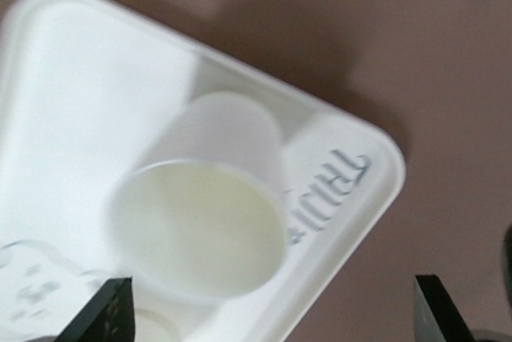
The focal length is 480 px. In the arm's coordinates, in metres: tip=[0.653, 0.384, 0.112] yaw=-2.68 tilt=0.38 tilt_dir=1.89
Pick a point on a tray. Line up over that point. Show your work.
Tray: at (90, 78)
Going straight down, the gripper lands at: (283, 202)
Error right in the image ≈ -0.108 m
Error up in the image ≈ 0.027 m
Image right, in the arm's axes = (cos(yaw), sin(yaw)) = (cos(-2.68), sin(-2.68)) = (-0.895, -0.445)
Image up, in the arm's axes = (-sin(yaw), cos(yaw)) = (0.445, -0.895)
Move = error right × image right + error up × image up = -0.108 × (-0.895, -0.445) + 0.027 × (0.445, -0.895) = (0.109, 0.024) m
Target = tip + move = (0.653, 0.384) + (0.109, 0.024) = (0.762, 0.408) m
Length of the move = √(0.109² + 0.024²) = 0.112 m
Lined up before the move (within 0.02 m)? 0.112 ≥ 0.02, so no
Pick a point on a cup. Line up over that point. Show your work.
Cup: at (197, 215)
Going straight down, the gripper lands at: (283, 202)
Error right in the image ≈ -0.040 m
Error up in the image ≈ -0.013 m
Image right, in the arm's axes = (cos(yaw), sin(yaw)) = (cos(-2.68), sin(-2.68)) = (-0.895, -0.445)
Image up, in the arm's axes = (-sin(yaw), cos(yaw)) = (0.445, -0.895)
Move = error right × image right + error up × image up = -0.040 × (-0.895, -0.445) + (-0.013) × (0.445, -0.895) = (0.030, 0.029) m
Target = tip + move = (0.653, 0.384) + (0.030, 0.029) = (0.683, 0.413) m
Length of the move = √(0.030² + 0.029²) = 0.042 m
Lined up before the move (within 0.02 m)? 0.042 ≥ 0.02, so no
